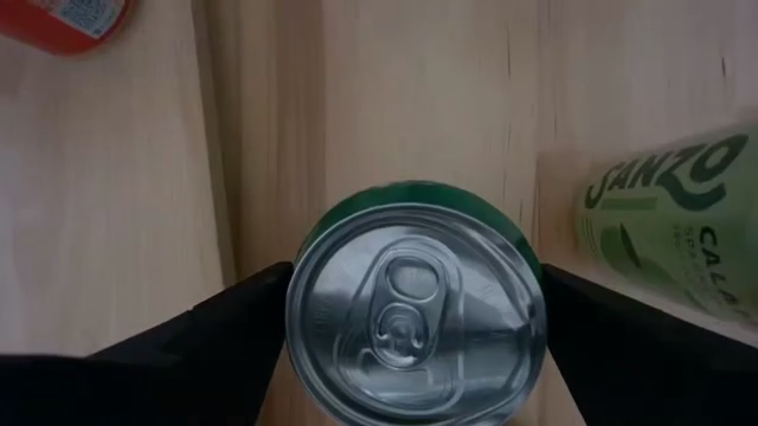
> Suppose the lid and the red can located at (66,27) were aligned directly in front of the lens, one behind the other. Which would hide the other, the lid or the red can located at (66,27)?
the lid
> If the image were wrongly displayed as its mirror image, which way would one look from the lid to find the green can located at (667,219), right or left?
left
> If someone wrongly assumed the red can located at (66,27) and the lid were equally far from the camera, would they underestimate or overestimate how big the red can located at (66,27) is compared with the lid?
underestimate
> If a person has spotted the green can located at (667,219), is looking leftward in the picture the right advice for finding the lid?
yes
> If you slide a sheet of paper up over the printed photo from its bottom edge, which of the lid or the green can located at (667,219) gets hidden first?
the lid
